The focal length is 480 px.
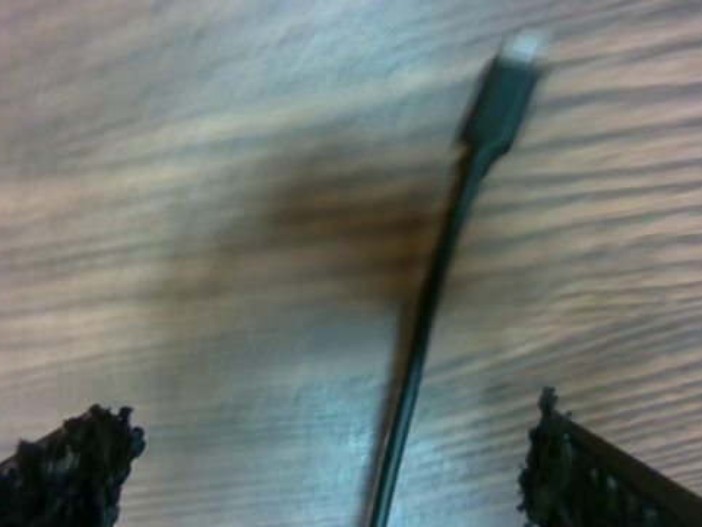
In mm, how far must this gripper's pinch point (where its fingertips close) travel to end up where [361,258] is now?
46

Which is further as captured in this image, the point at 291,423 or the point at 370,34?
the point at 291,423

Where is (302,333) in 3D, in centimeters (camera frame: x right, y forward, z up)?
(-1.3, 12.7, -1.9)

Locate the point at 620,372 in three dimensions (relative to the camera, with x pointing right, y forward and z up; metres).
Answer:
(0.072, 0.129, -0.029)

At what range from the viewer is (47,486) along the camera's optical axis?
6.7 cm

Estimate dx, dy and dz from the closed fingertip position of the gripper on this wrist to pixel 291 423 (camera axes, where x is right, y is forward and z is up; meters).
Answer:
(-0.013, 0.037, -0.010)

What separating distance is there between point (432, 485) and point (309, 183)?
0.300ft

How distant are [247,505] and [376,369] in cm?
5.7

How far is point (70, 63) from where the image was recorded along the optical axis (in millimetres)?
112

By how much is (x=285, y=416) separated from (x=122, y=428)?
0.049m

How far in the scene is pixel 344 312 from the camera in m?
0.125

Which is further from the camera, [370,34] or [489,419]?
[489,419]

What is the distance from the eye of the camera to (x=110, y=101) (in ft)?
0.375

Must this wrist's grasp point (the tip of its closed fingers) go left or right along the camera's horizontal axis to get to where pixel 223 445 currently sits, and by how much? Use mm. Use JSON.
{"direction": "left", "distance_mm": 33}

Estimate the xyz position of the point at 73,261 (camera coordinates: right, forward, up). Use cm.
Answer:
(-7.3, 12.2, 0.1)

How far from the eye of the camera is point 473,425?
132 millimetres

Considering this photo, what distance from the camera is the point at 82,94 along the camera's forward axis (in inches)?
4.48

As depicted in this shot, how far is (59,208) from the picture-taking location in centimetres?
12.0

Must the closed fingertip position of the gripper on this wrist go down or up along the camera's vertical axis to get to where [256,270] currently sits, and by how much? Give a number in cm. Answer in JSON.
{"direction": "up", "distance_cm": 3.3}

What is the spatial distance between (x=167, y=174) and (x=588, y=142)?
0.342 feet

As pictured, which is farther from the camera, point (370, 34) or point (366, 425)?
point (366, 425)

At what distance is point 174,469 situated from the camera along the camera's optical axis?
5.31 inches

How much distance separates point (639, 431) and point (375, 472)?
7.4 cm

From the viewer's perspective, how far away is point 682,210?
0.120 m

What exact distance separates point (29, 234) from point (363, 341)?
0.303 feet
